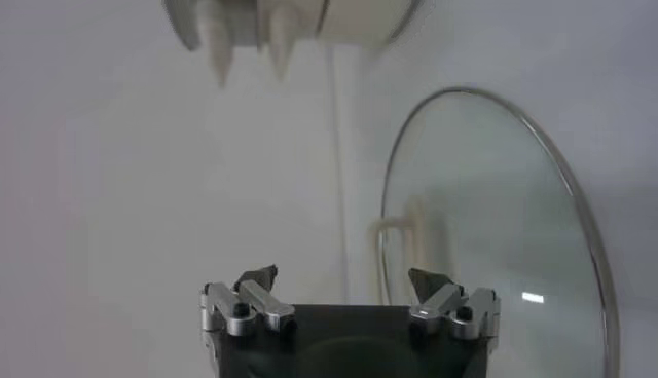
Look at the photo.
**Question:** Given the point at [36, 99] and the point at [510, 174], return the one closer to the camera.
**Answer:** The nearer to the camera, of the point at [36, 99] and the point at [510, 174], is the point at [510, 174].

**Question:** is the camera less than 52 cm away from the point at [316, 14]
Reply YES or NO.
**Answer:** YES

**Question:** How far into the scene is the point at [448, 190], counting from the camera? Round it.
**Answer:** The camera sees the point at [448, 190] at a depth of 29 cm.

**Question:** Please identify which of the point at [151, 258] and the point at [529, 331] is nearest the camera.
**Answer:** The nearer to the camera, of the point at [151, 258] and the point at [529, 331], is the point at [529, 331].

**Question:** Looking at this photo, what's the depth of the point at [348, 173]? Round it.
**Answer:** The distance from the camera to the point at [348, 173] is 59 cm.

